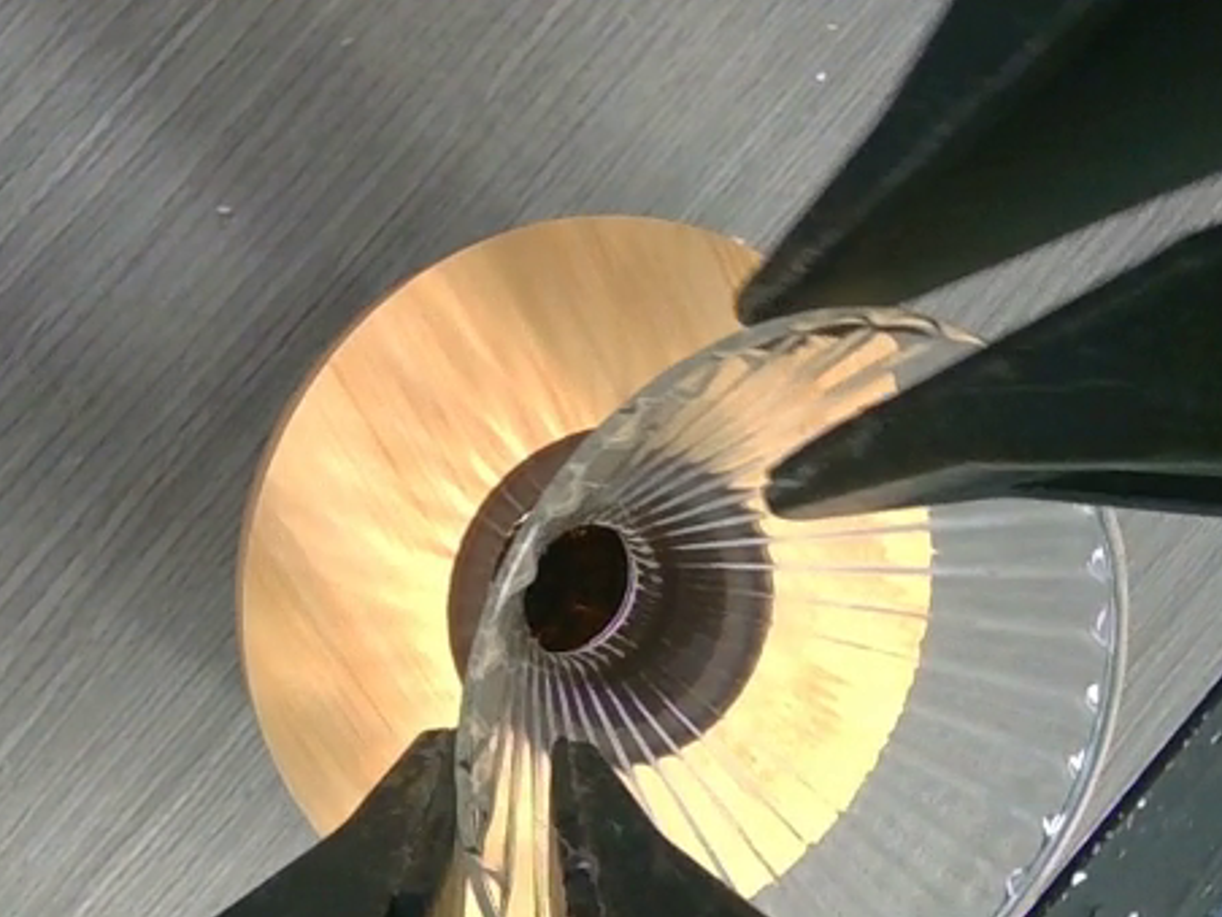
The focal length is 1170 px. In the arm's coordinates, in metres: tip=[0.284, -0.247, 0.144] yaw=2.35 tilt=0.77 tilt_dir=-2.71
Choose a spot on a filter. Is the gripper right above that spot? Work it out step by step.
Filter: pixel (836, 677)
Where the gripper would land: (440, 701)
Error right in the image ≈ 0.064 m
Error up in the image ≈ 0.001 m
Image right, in the arm's axes = (cos(yaw), sin(yaw)) = (cos(2.35), sin(2.35)) = (-0.703, 0.711)
Image up, in the arm's axes = (-sin(yaw), cos(yaw)) = (-0.711, -0.703)
Move = error right * image right + error up * image up = 0.064 * (-0.703, 0.711) + 0.001 * (-0.711, -0.703) = (-0.046, 0.045) m
Target = tip + move = (0.284, -0.247) + (-0.046, 0.045) = (0.238, -0.202) m
Length of the move = sqrt((-0.046)^2 + 0.045^2) = 0.064 m
Lined up (within 0.02 m)? 0.064 >= 0.02, so no
